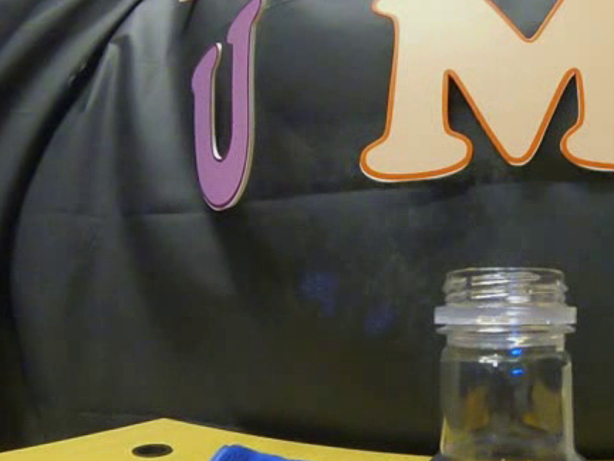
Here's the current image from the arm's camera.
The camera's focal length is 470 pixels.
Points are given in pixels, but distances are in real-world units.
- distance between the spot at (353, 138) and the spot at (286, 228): 0.143 meters
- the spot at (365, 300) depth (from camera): 0.497 meters
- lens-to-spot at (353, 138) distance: 0.528 meters
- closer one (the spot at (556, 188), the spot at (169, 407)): the spot at (556, 188)
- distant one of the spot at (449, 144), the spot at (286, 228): the spot at (286, 228)
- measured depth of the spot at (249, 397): 0.597 meters
